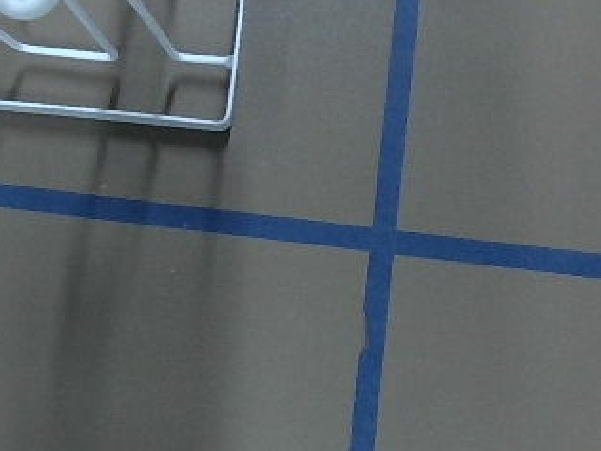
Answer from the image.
quick q: pixel (96,126) under 730 millimetres from the cam? (yes/no)
Yes.

What's the range from the camera to pixel (426,255), in millimeters?
~365 millimetres.

What is the distance between pixel (307,269) and pixel (575,303), measured point to point, in millimeters?
~108 millimetres.

Give the depth of pixel (407,191) relative to the camera. In millimeters, please.
~367 millimetres.

